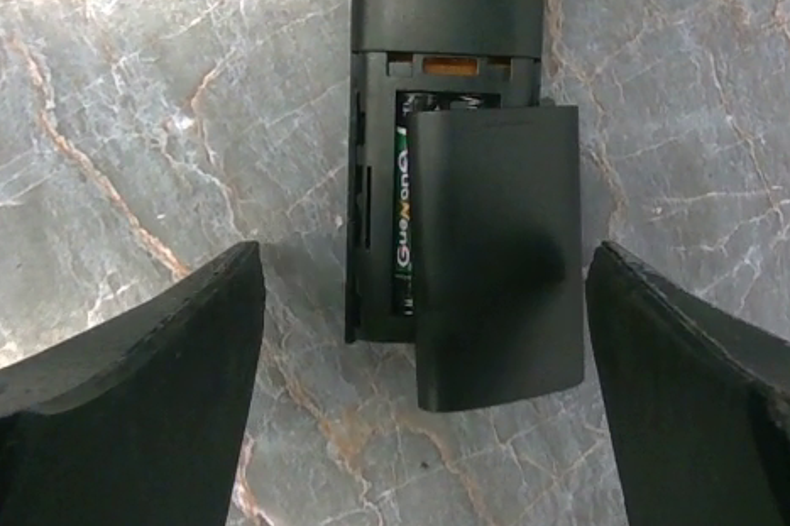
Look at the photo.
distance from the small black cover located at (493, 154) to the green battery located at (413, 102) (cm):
1.9
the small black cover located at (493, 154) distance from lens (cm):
14.4
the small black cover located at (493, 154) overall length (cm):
5.8
